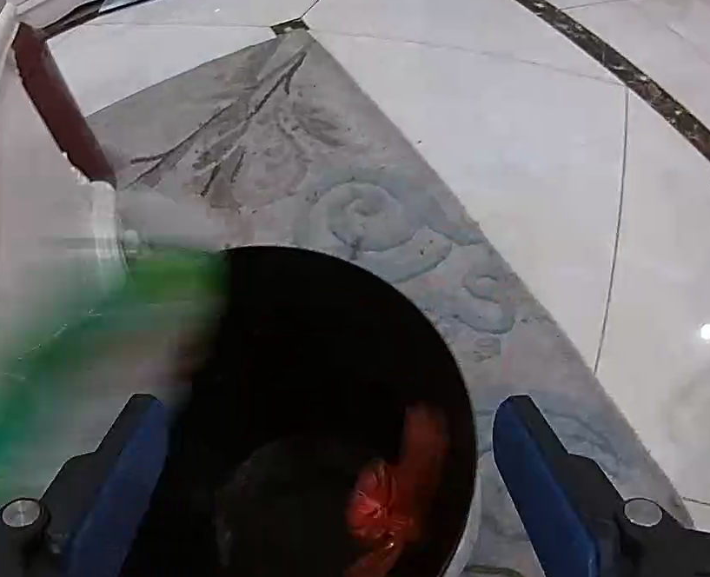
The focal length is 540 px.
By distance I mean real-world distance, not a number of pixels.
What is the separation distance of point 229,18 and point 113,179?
0.635 m

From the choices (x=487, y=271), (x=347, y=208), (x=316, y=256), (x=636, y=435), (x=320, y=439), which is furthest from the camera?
(x=347, y=208)

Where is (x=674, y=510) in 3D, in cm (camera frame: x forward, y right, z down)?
(53.4, 39.6, 27.4)

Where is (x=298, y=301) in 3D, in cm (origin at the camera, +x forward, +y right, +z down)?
(28.8, -3.0, 0.7)

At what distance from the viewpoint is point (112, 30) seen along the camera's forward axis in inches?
53.26

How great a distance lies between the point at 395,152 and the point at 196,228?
0.363 metres

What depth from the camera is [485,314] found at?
71.4cm

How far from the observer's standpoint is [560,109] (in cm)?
94.5

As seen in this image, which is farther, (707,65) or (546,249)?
(707,65)

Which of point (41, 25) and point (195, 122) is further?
point (41, 25)

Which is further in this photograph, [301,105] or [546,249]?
[301,105]

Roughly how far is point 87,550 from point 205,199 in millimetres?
863

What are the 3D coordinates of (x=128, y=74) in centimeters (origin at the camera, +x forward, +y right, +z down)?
(117.7, -56.2, -53.3)

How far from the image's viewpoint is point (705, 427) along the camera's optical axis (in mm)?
587

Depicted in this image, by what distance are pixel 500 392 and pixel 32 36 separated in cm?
83.6

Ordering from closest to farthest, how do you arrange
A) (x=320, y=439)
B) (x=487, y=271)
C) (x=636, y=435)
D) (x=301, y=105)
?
(x=320, y=439)
(x=636, y=435)
(x=487, y=271)
(x=301, y=105)

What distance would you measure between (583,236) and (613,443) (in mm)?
326

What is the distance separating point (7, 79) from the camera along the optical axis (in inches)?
17.57

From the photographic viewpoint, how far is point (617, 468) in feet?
1.890

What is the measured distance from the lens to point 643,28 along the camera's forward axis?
1114mm

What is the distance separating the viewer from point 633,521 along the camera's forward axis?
2.97 inches

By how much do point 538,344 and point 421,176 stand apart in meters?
0.346

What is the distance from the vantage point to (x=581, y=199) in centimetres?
81.6
